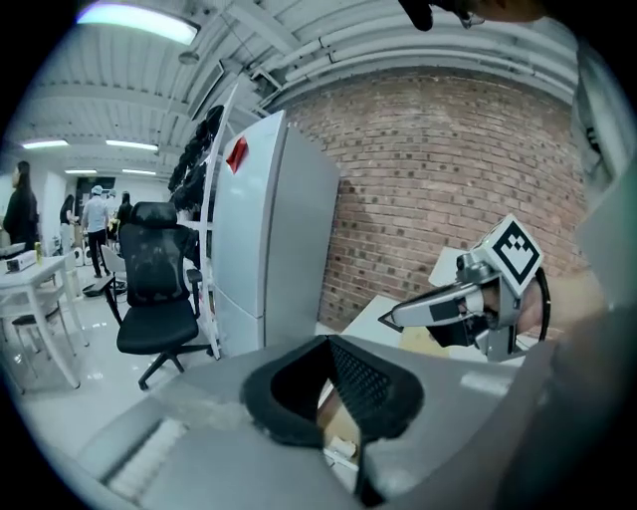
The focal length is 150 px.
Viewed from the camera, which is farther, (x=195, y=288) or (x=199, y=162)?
(x=199, y=162)

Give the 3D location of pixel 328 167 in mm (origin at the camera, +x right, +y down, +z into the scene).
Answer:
(42, -504, 774)

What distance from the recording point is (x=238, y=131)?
2.928 ft

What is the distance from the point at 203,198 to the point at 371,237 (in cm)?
102.4

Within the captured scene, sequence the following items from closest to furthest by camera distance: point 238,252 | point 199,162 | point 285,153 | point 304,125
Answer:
point 285,153
point 238,252
point 199,162
point 304,125

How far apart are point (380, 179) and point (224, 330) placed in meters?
1.360

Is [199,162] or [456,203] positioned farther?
[199,162]

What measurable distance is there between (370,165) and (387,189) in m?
0.198

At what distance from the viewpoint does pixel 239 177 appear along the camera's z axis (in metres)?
0.574

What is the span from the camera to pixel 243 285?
60.9cm

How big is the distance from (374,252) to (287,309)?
0.604 m

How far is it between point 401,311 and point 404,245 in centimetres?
74.9

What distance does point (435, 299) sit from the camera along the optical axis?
0.447ft

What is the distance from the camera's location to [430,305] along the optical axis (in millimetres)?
138

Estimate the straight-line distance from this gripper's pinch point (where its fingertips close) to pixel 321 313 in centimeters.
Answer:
108.5

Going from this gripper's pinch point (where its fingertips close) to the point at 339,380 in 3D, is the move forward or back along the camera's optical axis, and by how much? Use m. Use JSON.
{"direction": "back", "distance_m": 0.025}

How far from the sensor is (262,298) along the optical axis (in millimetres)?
597

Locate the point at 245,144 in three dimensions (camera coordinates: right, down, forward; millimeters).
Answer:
(-334, -494, 529)

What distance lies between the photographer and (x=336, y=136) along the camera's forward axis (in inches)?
36.70

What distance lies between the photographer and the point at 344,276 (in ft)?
3.295

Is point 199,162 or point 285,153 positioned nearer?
point 285,153

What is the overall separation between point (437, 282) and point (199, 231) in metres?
1.262

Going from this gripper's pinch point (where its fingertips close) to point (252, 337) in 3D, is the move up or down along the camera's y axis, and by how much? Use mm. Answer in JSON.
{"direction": "down", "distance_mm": 323}

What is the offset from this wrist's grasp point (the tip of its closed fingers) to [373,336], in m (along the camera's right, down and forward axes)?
(0.183, 0.236, 0.387)

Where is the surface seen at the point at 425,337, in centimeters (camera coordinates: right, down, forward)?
(34.8, 26.8, 41.0)

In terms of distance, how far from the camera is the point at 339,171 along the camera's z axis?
88.3cm

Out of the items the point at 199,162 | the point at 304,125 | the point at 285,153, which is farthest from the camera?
the point at 304,125
